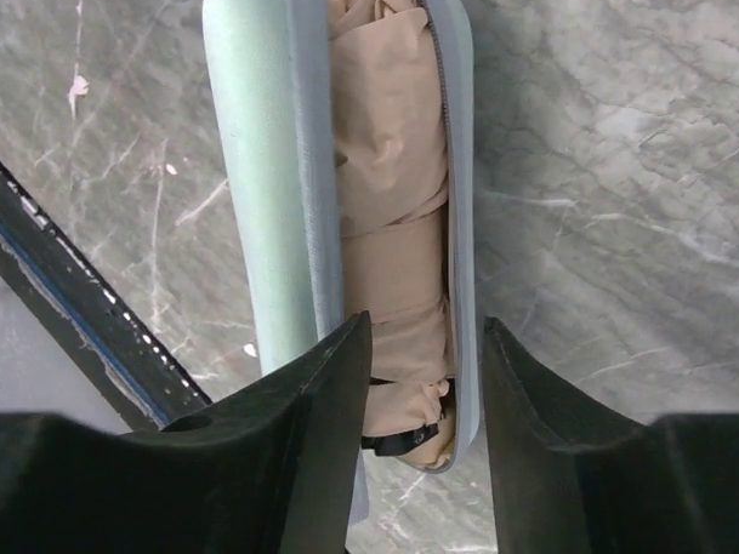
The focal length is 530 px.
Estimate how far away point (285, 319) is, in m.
0.162
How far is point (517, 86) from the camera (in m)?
0.166
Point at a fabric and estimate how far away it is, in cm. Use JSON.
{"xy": [386, 80], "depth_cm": 13.6}
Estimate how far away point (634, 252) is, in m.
0.165
